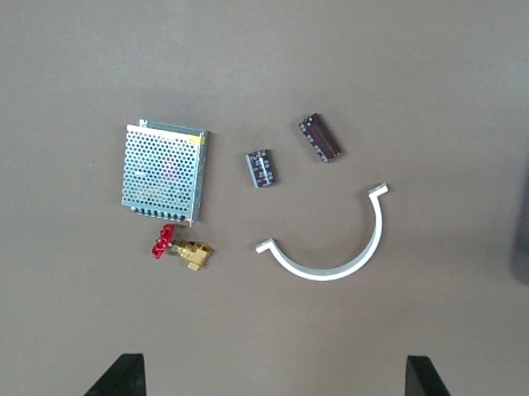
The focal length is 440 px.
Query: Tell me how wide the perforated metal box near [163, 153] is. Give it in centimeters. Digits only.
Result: 10.4
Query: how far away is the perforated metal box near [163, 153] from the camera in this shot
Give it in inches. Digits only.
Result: 22.9
